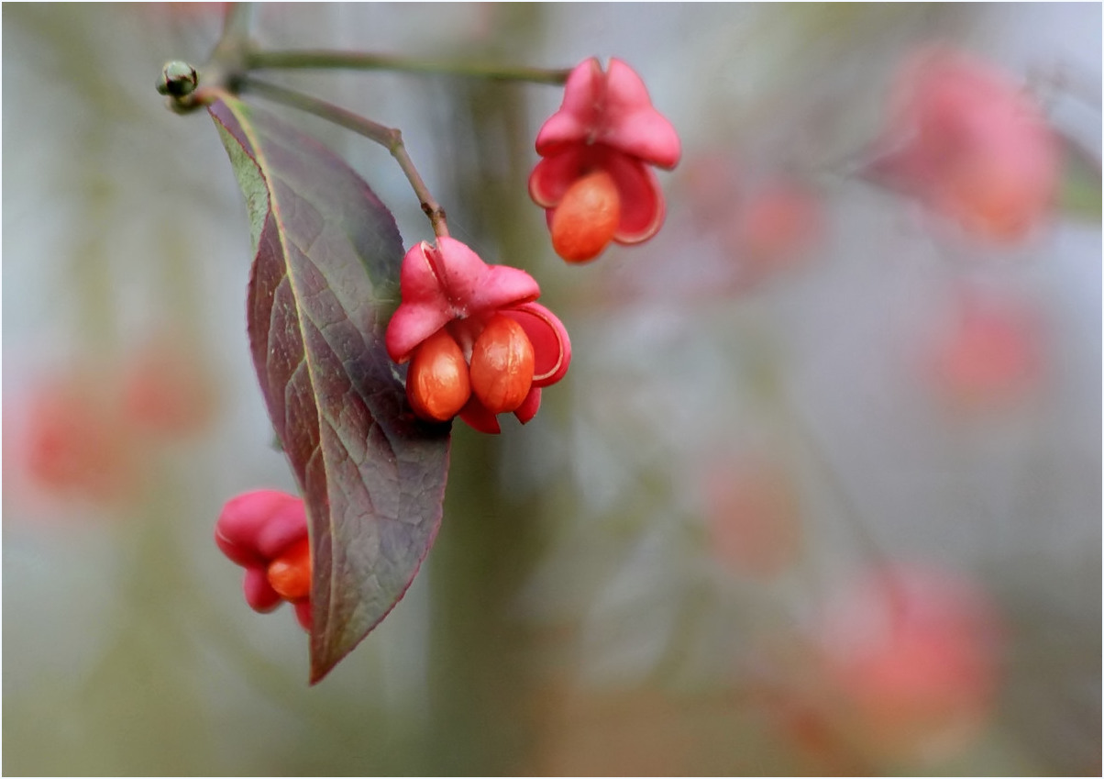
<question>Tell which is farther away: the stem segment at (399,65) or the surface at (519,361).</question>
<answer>stem segment at (399,65)</answer>
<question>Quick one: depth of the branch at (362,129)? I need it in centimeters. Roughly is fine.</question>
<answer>10</answer>
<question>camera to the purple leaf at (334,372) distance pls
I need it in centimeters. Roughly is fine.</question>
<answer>9</answer>
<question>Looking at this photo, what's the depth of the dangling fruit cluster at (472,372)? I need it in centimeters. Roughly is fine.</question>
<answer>10</answer>
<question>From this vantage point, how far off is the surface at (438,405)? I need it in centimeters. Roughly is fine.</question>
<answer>9</answer>
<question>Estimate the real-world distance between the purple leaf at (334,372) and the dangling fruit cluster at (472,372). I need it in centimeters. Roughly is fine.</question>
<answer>1</answer>
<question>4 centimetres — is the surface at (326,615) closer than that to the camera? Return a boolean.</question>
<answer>false</answer>
